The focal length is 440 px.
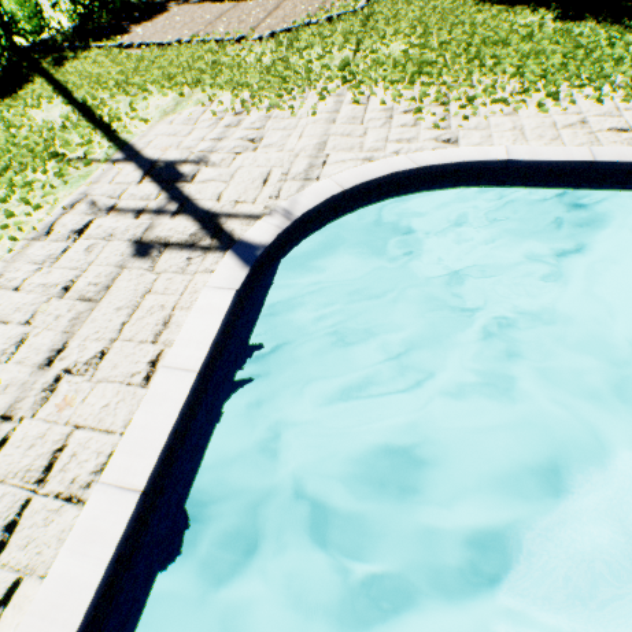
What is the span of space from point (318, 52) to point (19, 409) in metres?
7.89

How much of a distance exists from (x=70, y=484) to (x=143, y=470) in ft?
1.52

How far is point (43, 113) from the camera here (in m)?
7.14

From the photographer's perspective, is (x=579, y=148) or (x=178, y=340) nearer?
(x=178, y=340)

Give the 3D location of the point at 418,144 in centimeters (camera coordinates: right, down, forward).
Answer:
(125, -210, 522)

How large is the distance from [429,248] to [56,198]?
470cm

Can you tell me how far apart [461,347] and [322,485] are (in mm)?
2876

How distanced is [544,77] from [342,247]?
4081 mm

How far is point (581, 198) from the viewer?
5.00 metres

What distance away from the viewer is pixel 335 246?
5172 millimetres

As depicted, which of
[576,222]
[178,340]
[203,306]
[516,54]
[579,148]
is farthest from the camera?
[516,54]

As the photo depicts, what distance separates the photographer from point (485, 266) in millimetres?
5993

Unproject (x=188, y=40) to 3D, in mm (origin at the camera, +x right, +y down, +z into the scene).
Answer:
(-2879, -6216, 9189)

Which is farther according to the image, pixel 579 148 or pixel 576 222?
pixel 576 222

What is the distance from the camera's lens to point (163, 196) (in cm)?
490

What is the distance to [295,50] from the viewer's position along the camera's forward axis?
8.18m

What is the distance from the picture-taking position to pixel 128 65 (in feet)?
27.6

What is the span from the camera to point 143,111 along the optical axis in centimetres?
677

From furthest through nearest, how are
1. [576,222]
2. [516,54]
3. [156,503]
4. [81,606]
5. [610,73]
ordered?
[516,54], [610,73], [576,222], [156,503], [81,606]

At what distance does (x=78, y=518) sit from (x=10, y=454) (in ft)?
2.55

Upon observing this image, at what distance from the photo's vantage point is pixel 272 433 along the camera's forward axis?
5.50 m

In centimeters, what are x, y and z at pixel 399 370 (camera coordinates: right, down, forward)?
(121, 78, 664)

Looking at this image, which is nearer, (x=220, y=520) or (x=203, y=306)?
(x=203, y=306)
